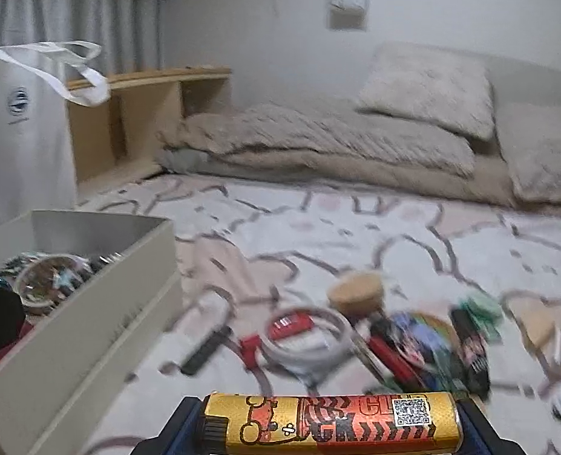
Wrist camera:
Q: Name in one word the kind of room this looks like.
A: Bedroom
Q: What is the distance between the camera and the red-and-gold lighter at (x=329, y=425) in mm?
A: About 92 mm from the camera.
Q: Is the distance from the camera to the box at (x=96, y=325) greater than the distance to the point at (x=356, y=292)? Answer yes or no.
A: No
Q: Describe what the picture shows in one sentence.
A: A gripper holds a yellow and red printed item with a QR code in front of a patterned sheet scattered with small objects, with an open box of odds and ends on the left and pillows and a blanket at the back.
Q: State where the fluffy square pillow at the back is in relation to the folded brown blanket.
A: The pillow is propped up behind the folded blanket, partly resting on it.
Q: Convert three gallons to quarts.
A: Three gallons is equal to 12 quarts.
